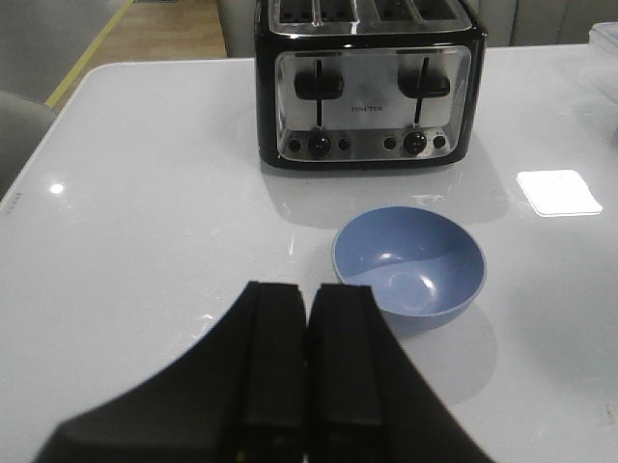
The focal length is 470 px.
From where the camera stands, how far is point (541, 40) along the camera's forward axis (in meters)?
1.34

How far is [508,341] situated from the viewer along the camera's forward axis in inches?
16.53

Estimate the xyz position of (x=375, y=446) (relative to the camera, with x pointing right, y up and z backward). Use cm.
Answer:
(1.0, -3.5, -7.1)

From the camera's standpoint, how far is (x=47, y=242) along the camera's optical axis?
526 mm

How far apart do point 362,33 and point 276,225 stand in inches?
8.97

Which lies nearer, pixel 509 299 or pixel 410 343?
pixel 410 343

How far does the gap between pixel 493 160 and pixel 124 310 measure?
18.88 inches

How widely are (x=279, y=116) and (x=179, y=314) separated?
248mm

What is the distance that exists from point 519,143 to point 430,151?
0.16 metres

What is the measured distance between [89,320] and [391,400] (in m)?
0.44

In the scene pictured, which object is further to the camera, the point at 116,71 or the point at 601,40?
the point at 116,71

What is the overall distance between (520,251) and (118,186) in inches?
18.89

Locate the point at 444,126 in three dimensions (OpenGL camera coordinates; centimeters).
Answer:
(16.1, 9.9, -56.7)

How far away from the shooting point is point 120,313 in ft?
1.48

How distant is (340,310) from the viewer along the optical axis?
0.10 metres

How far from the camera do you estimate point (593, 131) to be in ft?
2.20

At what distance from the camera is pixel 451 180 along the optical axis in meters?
0.59

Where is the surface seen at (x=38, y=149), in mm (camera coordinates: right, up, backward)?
(-377, 83, -663)

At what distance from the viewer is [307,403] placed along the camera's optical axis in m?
0.08

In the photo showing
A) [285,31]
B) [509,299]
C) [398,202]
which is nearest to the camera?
[509,299]

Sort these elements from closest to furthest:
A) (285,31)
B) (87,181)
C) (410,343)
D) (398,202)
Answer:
(410,343) → (285,31) → (398,202) → (87,181)

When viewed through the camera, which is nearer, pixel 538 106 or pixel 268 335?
pixel 268 335

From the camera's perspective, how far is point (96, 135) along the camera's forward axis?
2.263 feet
